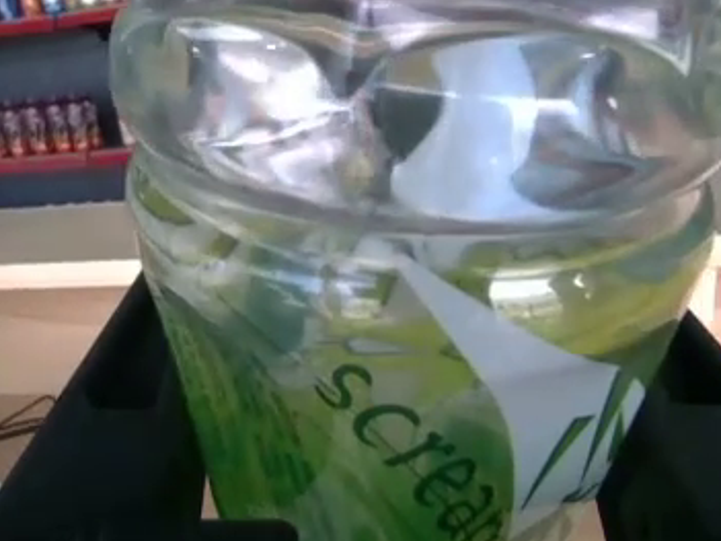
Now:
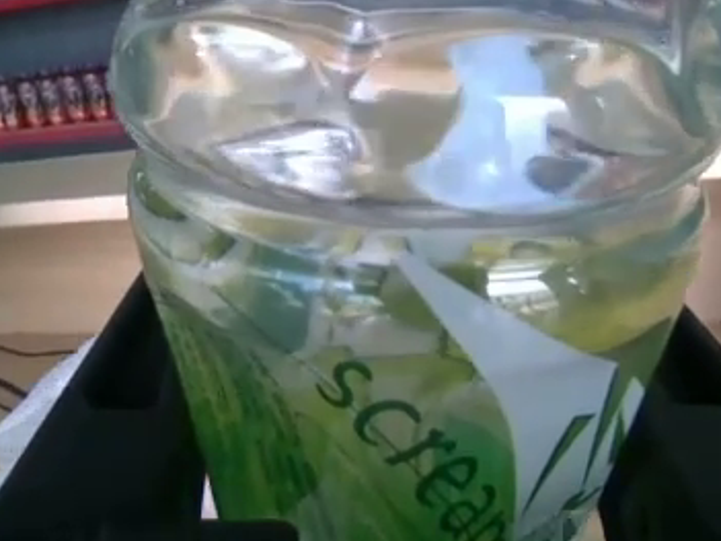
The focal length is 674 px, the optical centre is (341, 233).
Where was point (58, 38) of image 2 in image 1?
[23, 68]
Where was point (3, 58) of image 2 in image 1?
out of view
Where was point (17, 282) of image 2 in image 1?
out of view
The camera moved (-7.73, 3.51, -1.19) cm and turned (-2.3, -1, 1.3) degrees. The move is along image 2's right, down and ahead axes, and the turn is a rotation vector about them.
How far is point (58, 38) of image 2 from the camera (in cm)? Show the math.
Match in image 1: (23, 68)
Lens distortion: small
With the camera's turn undone = (23, 68) rotated by (2.3, 1, -1.3) degrees = (30, 48)
Disparity in x = 30 − 58 = -28 px
Pixels from centre = 30 − 341 = -311 px
Depth = (focal length × move right − pixels from centre × move ahead) ÷ disparity = (674 × (-7.73) − (-311) × (-1.19)) ÷ (-28) = (-5210.02 − 370.09) ÷ (-28) = -5580.11 ÷ (-28) = 199.3 cm
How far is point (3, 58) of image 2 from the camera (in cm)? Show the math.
Match in image 1: out of view, so can't triangulate
Estimated depth ≈ 205.7 cm
